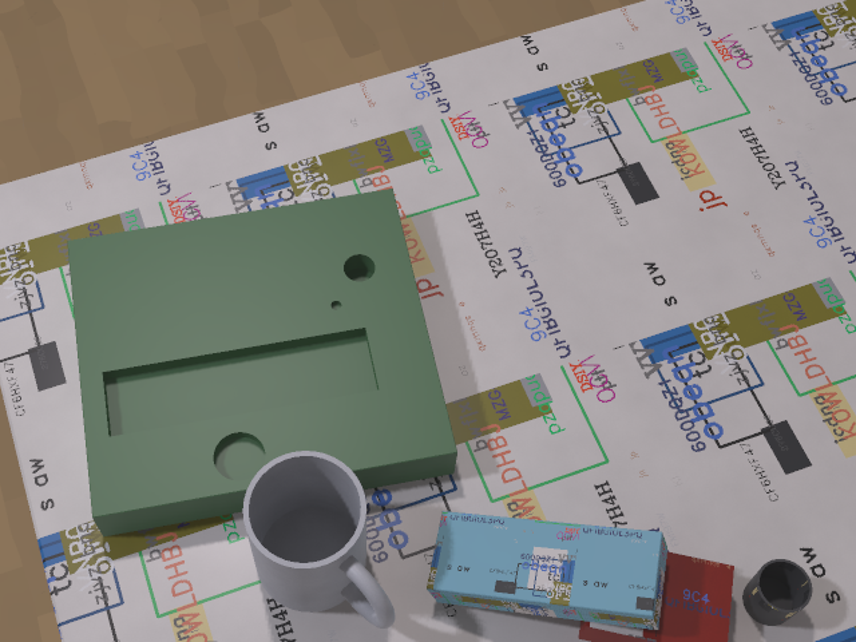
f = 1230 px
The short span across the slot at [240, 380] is 43 mm.
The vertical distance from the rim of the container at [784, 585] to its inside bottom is 28 mm.
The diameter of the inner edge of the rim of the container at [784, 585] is 27 mm.
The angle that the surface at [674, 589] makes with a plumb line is 90°.
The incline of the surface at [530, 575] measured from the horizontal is 19°.
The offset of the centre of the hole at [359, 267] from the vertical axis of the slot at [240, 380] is 108 mm.
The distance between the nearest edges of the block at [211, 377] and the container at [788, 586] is 180 mm.
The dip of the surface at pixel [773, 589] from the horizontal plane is 1°.
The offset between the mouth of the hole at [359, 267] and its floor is 18 mm.
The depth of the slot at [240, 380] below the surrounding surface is 10 mm.
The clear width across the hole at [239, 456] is 31 mm.
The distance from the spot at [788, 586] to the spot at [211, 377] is 362 mm.
